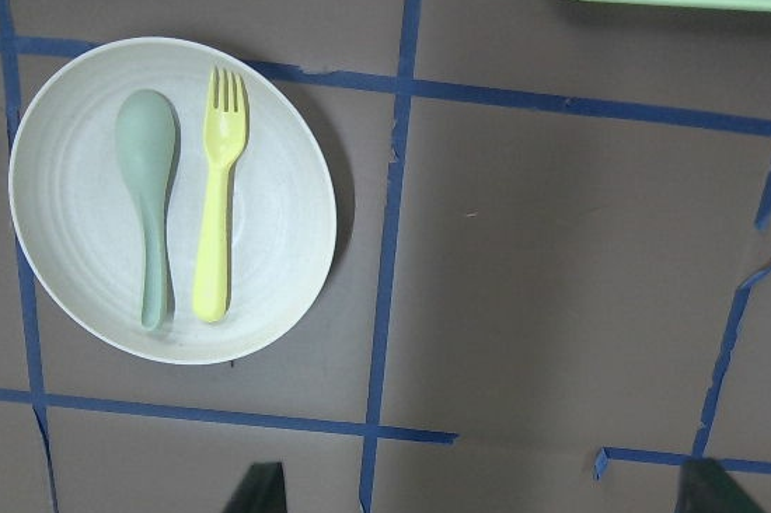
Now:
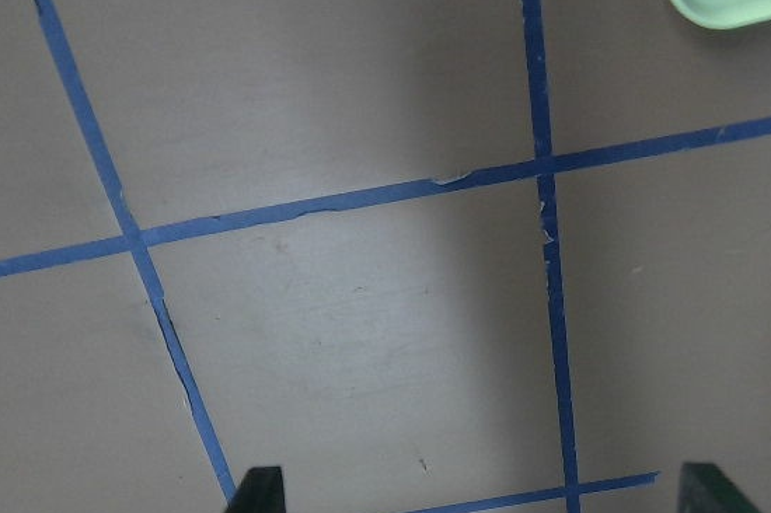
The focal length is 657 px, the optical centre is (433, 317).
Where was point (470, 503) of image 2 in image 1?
[268, 417]
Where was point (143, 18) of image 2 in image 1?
out of view
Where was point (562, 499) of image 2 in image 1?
[359, 438]
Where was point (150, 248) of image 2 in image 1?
[20, 56]
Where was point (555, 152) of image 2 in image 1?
[416, 75]
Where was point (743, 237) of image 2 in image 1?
[573, 211]
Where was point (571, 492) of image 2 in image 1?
[369, 432]
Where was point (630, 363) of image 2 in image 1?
[449, 309]
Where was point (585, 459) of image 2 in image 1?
[390, 400]
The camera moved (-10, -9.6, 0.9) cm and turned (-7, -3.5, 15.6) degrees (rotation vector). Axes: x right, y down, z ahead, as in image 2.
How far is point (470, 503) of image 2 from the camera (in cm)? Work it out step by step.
Match in image 1: (268, 417)
Lens distortion: small
Without the rotation = (268, 417) rotated by (7, 3.5, -15.6) degrees = (333, 370)
Parallax in x = 333 − 470 = -137 px
Pixels from centre = 333 − 433 = -100 px
Depth = (focal length × move right − pixels from centre × move ahead) ÷ parallax = (657 × (-10) − (-100) × 0.9) ÷ (-137) = (-6570 − (-90)) ÷ (-137) = -6480 ÷ (-137) = 47.3 cm
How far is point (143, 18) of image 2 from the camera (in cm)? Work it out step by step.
Match in image 1: out of view, so can't triangulate
Depth by eye ≈ 32.9 cm
